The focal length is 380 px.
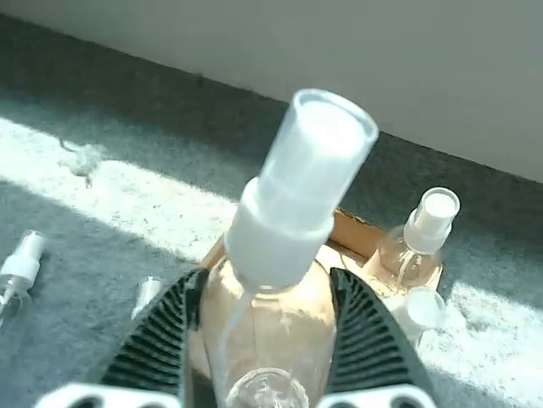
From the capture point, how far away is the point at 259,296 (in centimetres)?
10.8

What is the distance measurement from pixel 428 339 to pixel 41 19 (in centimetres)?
55.5

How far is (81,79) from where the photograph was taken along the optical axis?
16.84 inches

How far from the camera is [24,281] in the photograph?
270 millimetres

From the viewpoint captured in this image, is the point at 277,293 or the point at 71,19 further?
the point at 71,19

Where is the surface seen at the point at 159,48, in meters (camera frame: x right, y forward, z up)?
(-0.141, 0.442, 0.179)

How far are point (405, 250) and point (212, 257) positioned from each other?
131 mm

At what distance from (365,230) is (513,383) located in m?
0.156

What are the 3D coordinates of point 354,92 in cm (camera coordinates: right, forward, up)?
(7.6, 39.7, 11.6)

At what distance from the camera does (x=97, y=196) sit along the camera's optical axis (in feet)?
1.119

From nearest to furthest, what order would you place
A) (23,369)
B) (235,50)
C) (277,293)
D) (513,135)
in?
(277,293) < (23,369) < (513,135) < (235,50)

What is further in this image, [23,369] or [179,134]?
[179,134]

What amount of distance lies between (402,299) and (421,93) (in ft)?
0.849

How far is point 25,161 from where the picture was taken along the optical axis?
0.357m

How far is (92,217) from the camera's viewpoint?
12.94 inches

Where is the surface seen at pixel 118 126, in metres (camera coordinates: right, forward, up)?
(-0.166, 0.392, 0.080)

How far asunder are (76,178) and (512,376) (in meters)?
0.397

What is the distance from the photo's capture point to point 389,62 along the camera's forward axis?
35.7 cm

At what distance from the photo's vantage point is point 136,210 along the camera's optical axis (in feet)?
1.106

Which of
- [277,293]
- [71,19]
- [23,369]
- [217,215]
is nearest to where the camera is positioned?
[277,293]

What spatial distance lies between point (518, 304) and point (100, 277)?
0.341 meters

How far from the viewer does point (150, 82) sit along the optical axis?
0.434m
